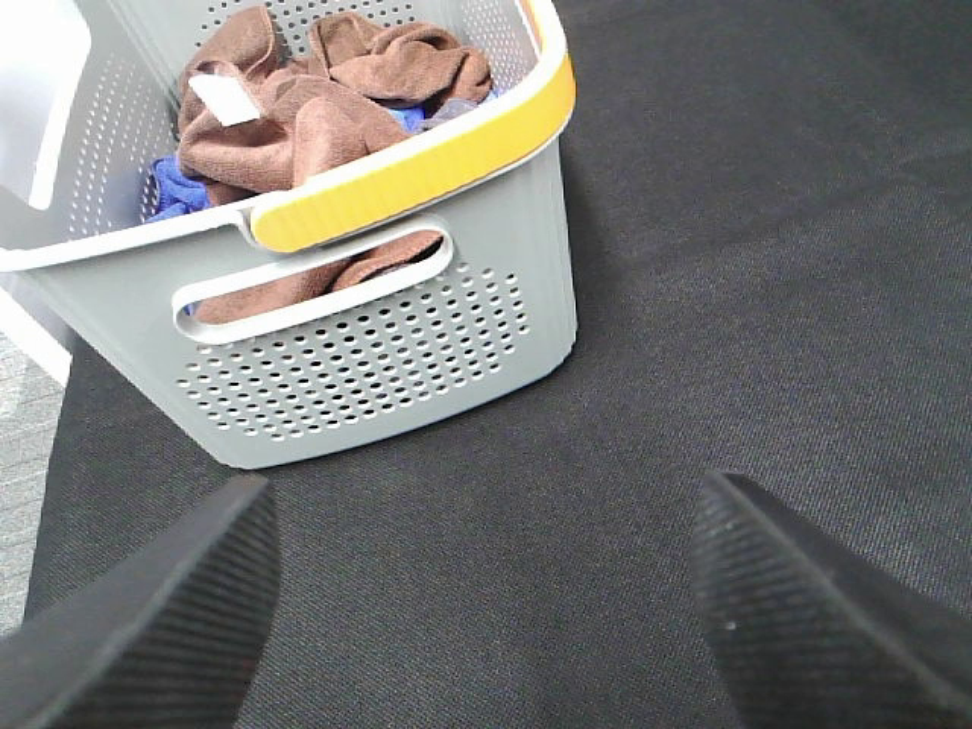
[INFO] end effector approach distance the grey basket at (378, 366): 9.7 inches
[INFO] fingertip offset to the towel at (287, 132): left 4.3 inches, up 1.0 inches, forward 13.9 inches
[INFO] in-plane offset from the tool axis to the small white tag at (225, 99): left 5.1 inches, up 1.8 inches
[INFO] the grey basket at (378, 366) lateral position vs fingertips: left 1.9 inches
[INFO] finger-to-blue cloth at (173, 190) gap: 17.3 inches
